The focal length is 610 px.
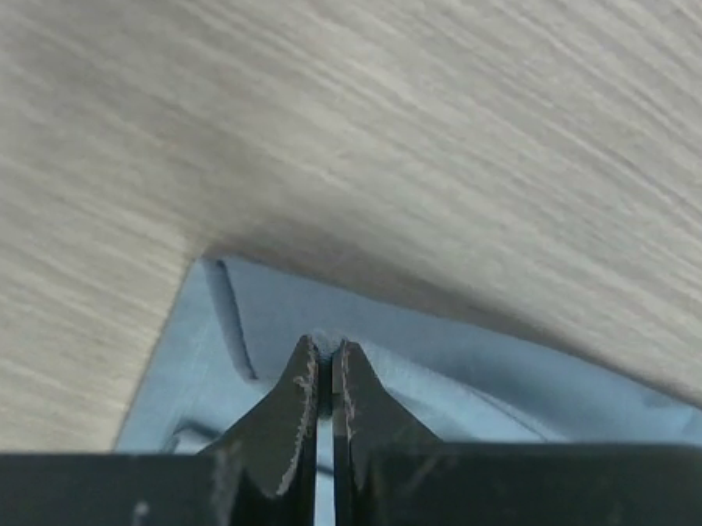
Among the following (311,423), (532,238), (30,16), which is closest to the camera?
(311,423)

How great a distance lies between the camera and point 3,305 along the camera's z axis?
0.232 m

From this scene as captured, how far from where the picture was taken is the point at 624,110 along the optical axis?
10.45 inches

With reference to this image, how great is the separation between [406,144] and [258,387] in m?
0.120

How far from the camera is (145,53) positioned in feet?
0.722

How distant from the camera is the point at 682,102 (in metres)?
0.270

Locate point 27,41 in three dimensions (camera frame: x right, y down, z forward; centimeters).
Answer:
(-11.2, -7.7, 21.1)

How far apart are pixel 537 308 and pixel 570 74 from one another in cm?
10.3

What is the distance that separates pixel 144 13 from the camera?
0.216 metres

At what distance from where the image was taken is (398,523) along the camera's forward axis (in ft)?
0.130

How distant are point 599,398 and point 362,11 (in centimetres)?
21.0

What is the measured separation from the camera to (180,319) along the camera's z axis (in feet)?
0.814

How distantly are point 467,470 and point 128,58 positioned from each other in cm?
22.1

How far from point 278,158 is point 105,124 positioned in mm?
64

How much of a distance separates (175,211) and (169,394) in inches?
3.06

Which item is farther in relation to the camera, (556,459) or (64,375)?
(64,375)

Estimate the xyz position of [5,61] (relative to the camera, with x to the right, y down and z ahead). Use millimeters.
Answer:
(-120, -70, 211)

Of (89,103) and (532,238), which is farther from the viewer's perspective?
(532,238)

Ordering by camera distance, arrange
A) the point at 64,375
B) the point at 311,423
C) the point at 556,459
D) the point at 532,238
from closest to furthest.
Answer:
the point at 556,459
the point at 311,423
the point at 64,375
the point at 532,238

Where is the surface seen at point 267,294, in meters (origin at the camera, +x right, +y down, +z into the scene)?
(-0.034, 0.013, 0.249)

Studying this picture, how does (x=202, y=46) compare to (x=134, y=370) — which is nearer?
(x=202, y=46)

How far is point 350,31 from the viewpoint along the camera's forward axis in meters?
0.233

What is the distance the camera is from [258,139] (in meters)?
0.236
